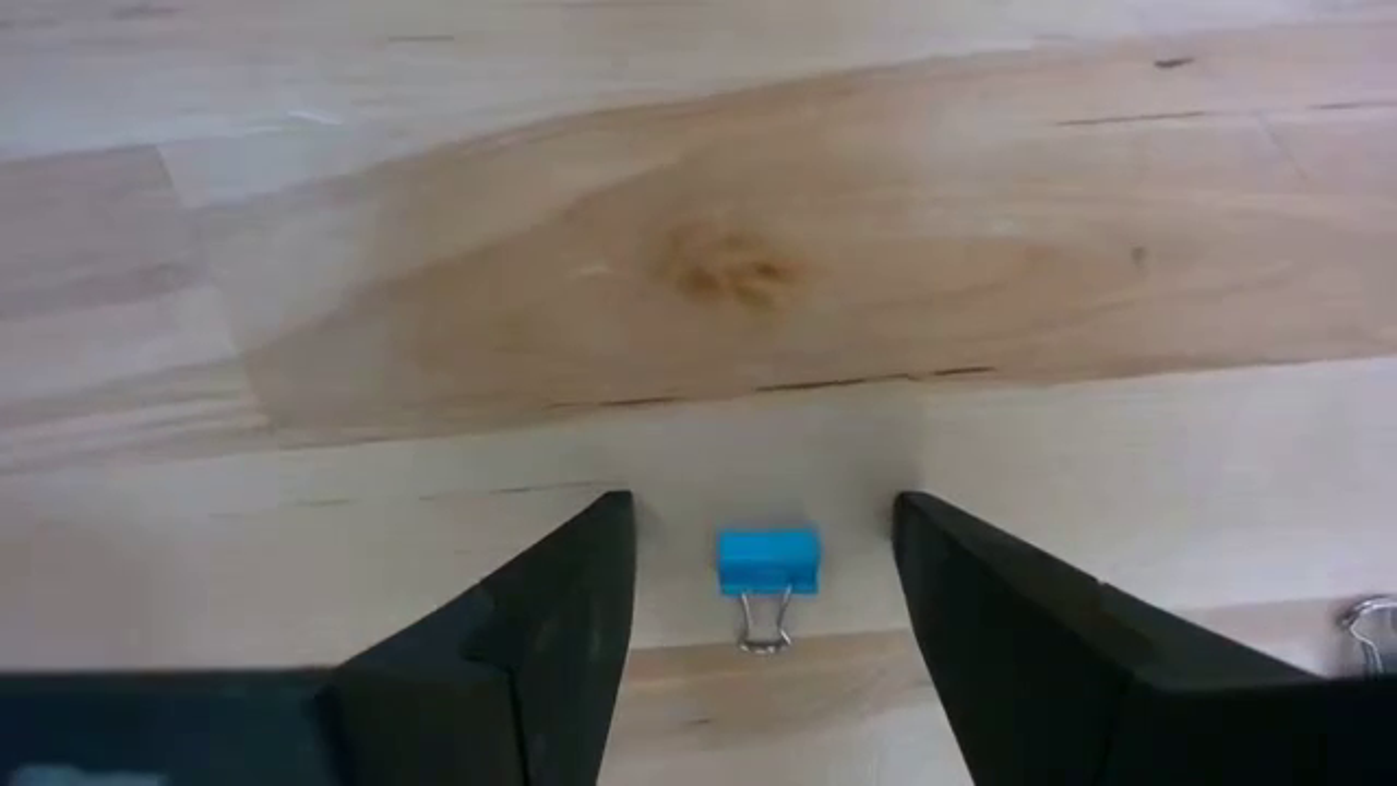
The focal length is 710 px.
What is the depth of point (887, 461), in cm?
10.2
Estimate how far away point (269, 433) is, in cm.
10.1
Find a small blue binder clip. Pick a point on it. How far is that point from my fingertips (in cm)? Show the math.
Where the fingertips would meet: at (770, 524), depth ≈ 11.0 cm
Small blue binder clip: at (769, 557), depth ≈ 10.8 cm
Ahead = object depth - fingertip depth = 10.8 - 11.0 = -0.2 cm
Right of the fingertips ≈ 0.0 cm
Down from the fingertips ≈ 0.5 cm
Straight-line distance = √(ahead² + right² + down²) = √((-0.2)² + 0.0² + 0.5²) = 0.5 cm
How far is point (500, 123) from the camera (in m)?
0.082
